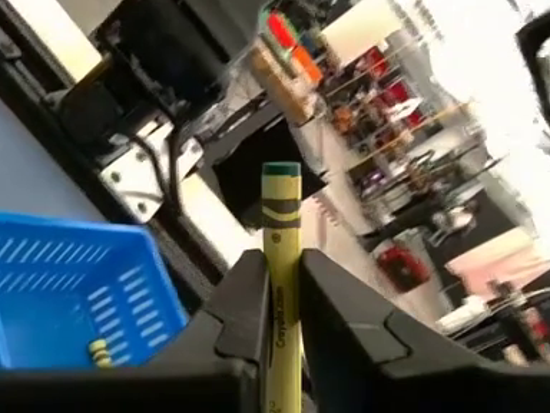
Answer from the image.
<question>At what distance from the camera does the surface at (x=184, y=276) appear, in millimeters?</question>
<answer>It's roughly 355 mm from the lens.</answer>
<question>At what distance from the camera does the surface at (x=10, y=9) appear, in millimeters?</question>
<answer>It's roughly 354 mm from the lens.</answer>
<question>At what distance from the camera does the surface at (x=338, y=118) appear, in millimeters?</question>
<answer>It's roughly 4202 mm from the lens.</answer>
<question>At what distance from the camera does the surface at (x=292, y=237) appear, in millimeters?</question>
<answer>It's roughly 101 mm from the lens.</answer>
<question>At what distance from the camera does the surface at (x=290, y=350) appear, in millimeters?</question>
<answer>It's roughly 101 mm from the lens.</answer>
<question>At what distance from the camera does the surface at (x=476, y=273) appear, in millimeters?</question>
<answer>It's roughly 3596 mm from the lens.</answer>
